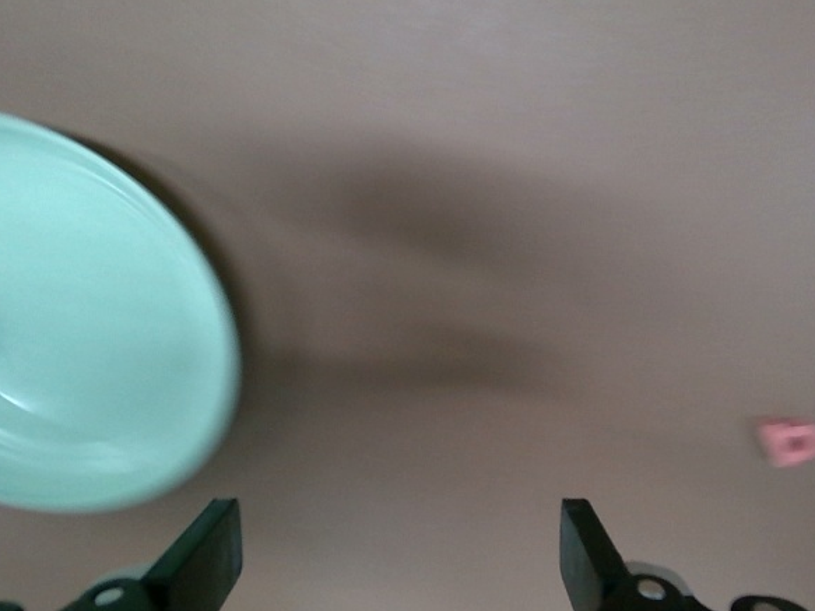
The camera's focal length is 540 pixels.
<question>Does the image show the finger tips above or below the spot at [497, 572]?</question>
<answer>above</answer>
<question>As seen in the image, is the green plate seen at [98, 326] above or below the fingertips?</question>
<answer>above</answer>
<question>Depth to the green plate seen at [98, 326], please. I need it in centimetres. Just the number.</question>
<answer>27</answer>
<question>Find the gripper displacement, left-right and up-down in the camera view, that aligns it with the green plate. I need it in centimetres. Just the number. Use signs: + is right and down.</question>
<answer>[-16, -4]</answer>
